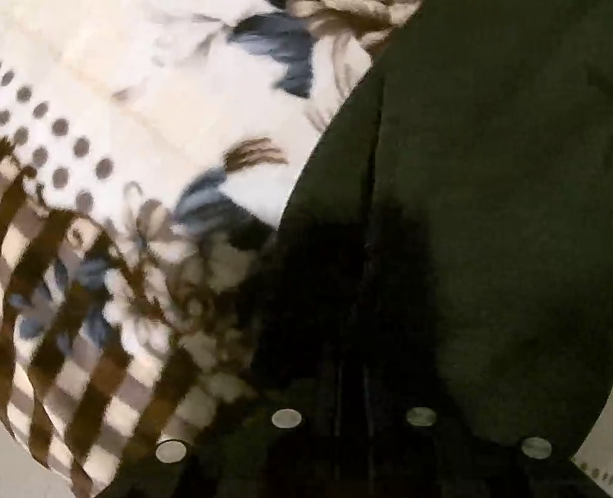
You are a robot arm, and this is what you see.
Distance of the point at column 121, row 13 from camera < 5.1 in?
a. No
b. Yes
a.

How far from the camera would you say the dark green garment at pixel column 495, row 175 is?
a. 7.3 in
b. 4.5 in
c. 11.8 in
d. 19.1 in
a.

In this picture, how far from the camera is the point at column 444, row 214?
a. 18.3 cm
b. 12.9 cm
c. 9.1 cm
a.

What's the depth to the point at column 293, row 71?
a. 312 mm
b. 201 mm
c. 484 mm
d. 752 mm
b.

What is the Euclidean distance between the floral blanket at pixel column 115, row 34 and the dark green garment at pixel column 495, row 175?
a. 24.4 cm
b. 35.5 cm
a.

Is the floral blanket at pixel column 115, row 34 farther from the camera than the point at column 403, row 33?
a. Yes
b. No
b.

